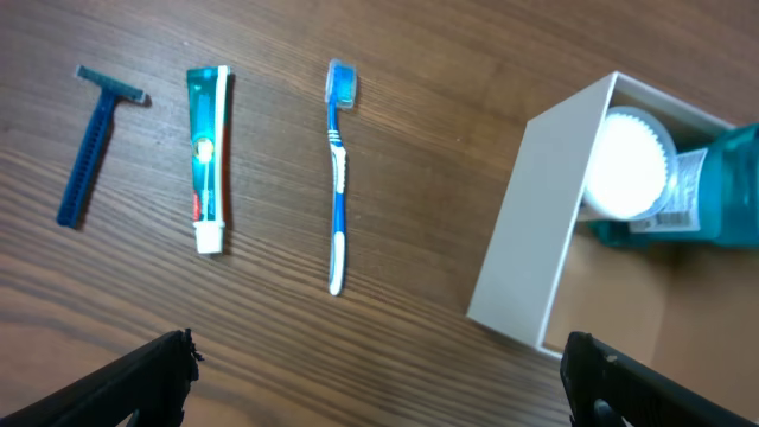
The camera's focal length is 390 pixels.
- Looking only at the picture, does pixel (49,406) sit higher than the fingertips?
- no
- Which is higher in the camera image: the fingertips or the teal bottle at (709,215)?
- the teal bottle at (709,215)
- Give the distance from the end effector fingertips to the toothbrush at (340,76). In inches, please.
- 10.3 inches
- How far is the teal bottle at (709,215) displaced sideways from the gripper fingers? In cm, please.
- 21.3 centimeters right
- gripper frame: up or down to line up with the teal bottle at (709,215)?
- down
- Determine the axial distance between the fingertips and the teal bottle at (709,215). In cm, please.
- 14.9 centimeters
